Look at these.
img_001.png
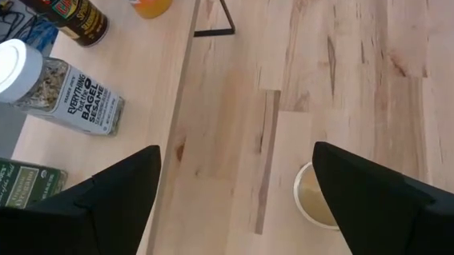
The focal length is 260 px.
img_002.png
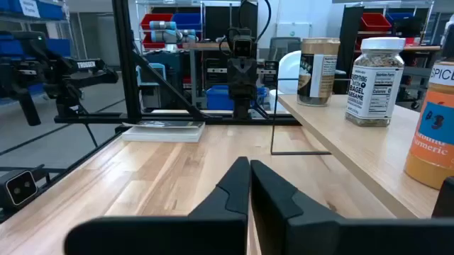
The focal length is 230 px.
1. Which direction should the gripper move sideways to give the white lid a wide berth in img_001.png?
right
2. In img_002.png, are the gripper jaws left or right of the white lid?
left
